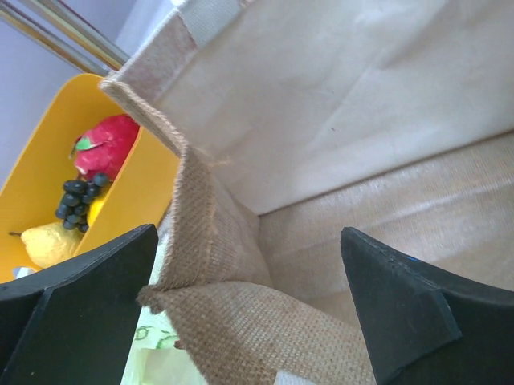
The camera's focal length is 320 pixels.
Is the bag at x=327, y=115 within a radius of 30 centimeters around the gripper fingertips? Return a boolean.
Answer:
True
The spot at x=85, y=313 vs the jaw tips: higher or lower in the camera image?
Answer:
Lower
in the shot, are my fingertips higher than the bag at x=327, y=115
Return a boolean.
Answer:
False
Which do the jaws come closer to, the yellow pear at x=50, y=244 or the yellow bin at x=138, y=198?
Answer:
The yellow bin
